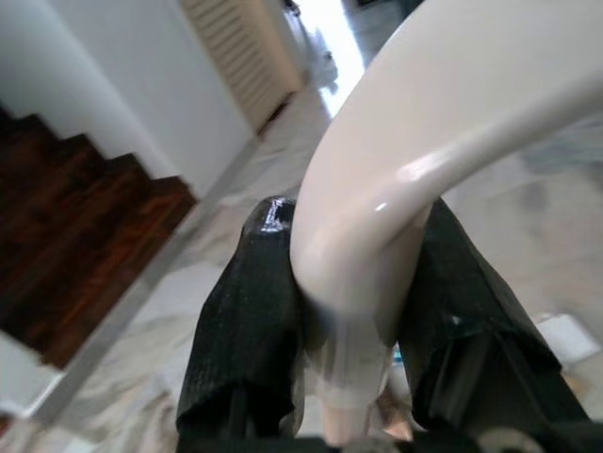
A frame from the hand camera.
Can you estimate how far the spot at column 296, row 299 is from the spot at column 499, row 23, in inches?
2.6
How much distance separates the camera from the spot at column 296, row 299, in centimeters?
6.6
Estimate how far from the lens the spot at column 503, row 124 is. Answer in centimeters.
7.5
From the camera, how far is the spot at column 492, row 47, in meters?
0.075
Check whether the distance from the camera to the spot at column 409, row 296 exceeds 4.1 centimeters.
Yep.
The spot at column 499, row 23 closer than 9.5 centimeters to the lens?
Yep.
